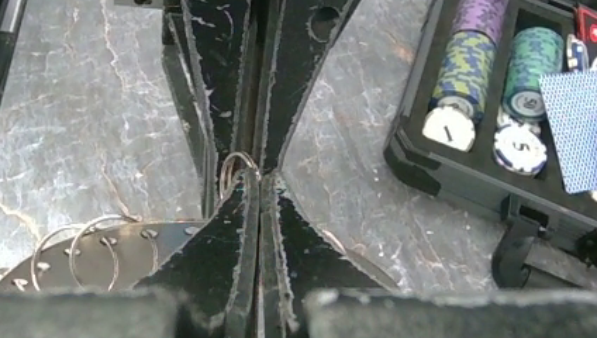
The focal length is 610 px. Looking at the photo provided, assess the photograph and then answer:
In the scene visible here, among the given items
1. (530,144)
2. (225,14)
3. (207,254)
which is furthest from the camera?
(530,144)

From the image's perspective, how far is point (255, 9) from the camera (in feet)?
0.49

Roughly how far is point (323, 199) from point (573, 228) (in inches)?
6.86

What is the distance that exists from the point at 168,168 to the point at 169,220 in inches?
1.63

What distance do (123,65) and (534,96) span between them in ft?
1.06

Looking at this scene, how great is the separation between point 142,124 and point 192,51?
1.063ft

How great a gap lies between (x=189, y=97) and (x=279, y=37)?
0.06 metres

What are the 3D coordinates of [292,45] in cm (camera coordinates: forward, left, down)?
(15.1, 0.2, -3.1)

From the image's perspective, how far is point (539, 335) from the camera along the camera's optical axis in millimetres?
34

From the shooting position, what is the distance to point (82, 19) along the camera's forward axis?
499mm

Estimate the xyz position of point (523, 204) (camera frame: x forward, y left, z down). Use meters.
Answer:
(0.426, -0.152, 0.024)

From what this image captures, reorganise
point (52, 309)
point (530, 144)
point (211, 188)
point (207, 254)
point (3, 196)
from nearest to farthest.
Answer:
point (52, 309), point (207, 254), point (211, 188), point (3, 196), point (530, 144)

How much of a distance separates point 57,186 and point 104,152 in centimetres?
4.2

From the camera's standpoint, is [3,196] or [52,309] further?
[3,196]

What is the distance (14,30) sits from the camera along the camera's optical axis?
481 mm

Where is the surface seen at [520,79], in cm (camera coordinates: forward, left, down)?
(46.6, -16.8, -6.9)

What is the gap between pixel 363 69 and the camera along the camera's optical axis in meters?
0.53

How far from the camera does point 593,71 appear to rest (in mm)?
476

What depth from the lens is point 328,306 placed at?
3.5 cm

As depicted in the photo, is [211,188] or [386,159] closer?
[211,188]

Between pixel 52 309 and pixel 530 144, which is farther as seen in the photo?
pixel 530 144

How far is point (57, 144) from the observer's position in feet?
1.45

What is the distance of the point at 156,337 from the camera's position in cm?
3.4
